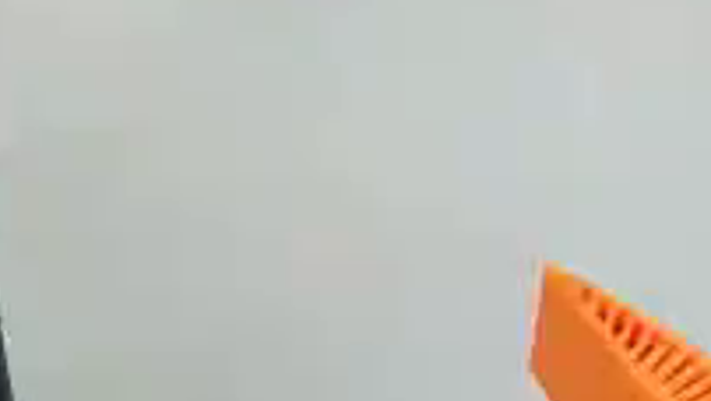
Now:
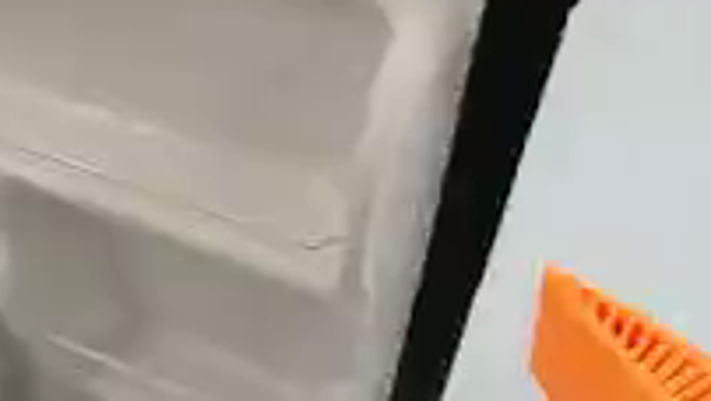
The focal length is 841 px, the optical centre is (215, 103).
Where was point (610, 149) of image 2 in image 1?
[383, 1]
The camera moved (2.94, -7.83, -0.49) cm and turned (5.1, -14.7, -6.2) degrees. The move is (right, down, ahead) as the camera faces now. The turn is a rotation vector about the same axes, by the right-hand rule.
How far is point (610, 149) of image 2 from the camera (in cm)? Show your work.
Same point in image 1: (383, 1)
Lens distortion: small
With the camera's turn undone = (383, 1) rotated by (-5.1, 14.7, 6.2) degrees = (630, 103)
Parallax in y = 103 - 149 = -46 px
Pixels from centre = 103 - 103 = 0 px
Depth = (focal length * move down - pixels from centre * move ahead) / parallax = (841 * (-7.83) - 0 * (-0.49)) / (-46) = (-6585.03 - 0) / (-46) = -6585.03 / (-46) = 143.2 cm
